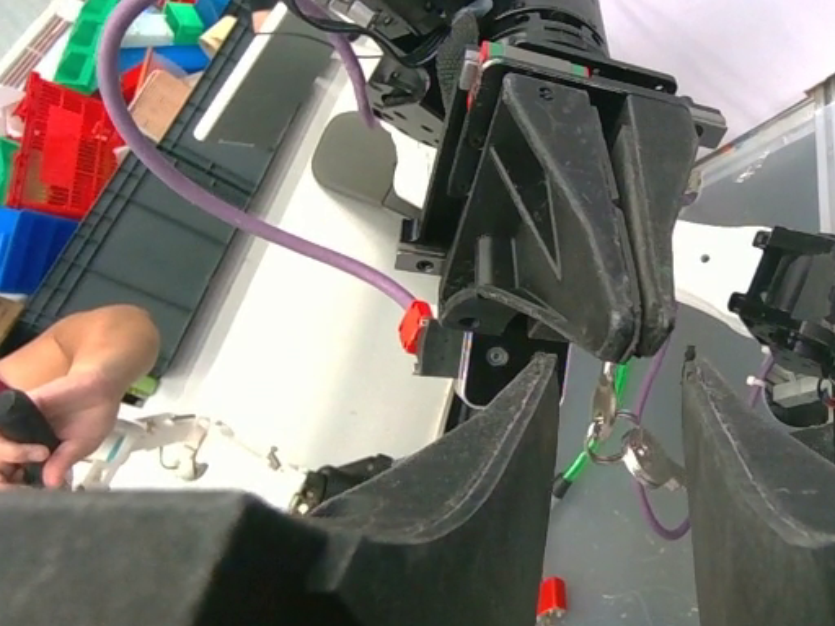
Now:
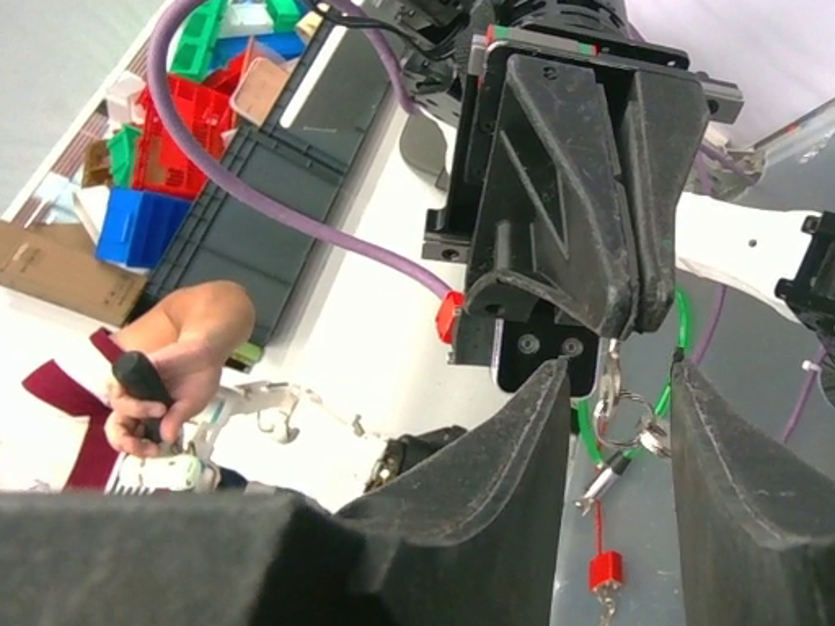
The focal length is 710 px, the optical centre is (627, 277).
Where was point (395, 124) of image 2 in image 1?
[307, 145]
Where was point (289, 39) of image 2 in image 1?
[191, 52]
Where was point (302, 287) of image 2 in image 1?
[203, 315]
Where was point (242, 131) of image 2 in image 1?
[137, 147]
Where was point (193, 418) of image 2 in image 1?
[86, 457]
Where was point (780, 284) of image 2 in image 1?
[733, 298]
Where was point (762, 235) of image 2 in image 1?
[714, 250]
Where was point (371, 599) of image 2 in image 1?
on the gripper
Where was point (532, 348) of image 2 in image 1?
[501, 360]
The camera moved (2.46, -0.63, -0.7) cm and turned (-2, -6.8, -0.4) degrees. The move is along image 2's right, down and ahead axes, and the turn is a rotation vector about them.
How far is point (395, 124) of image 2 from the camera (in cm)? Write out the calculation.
Match in image 1: (307, 145)
Lens distortion: small
Corrected for the turn = (307, 145) rotated by (2, 6.8, 0.4) degrees = (403, 124)
Shift in x = 403 - 395 = 8 px, too small to triangulate
Estimated depth ~ 252.9 cm
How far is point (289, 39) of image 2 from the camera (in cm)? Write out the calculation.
Match in image 1: (191, 52)
Lens distortion: small
Corrected for the turn = (191, 52) rotated by (2, 6.8, 0.4) degrees = (297, 37)
Shift in x = 297 - 289 = 8 px, too small to triangulate
Estimated depth ~ 245.4 cm
